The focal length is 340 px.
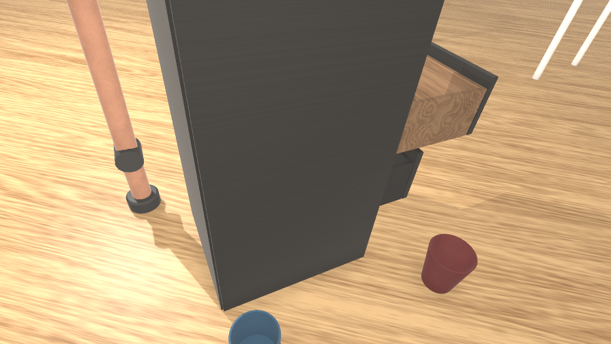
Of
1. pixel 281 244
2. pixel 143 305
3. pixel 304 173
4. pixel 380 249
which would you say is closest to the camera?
pixel 304 173

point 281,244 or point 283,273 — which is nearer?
point 281,244

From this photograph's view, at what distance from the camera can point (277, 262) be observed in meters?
0.59

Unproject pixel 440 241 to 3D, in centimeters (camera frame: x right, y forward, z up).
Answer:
(27.1, 67.6, -14.1)

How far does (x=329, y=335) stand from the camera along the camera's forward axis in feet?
1.95

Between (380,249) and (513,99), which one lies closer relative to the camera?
(380,249)

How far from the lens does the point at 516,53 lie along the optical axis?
5.834 ft

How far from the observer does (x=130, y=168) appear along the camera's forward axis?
688 millimetres

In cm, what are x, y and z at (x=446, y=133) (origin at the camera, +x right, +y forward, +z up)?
(25.3, 60.0, 6.9)

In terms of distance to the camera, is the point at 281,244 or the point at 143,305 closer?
the point at 281,244

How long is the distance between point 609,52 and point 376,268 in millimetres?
2179

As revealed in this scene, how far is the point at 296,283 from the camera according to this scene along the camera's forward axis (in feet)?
2.19

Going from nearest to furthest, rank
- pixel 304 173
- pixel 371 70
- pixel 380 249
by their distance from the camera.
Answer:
pixel 371 70, pixel 304 173, pixel 380 249

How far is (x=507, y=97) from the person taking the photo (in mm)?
1372

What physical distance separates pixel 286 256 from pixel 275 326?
0.11 m

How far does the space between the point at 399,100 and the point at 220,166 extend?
0.848ft

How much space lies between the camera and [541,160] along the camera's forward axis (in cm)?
105.2

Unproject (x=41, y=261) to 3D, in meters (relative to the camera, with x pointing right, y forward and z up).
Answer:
(-0.519, 0.661, -0.177)

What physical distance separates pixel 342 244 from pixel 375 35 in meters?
0.40

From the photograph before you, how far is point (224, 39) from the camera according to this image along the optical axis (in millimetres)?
311

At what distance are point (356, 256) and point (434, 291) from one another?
166mm

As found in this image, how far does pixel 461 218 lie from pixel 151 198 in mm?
743

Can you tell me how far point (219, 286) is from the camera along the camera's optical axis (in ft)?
1.85
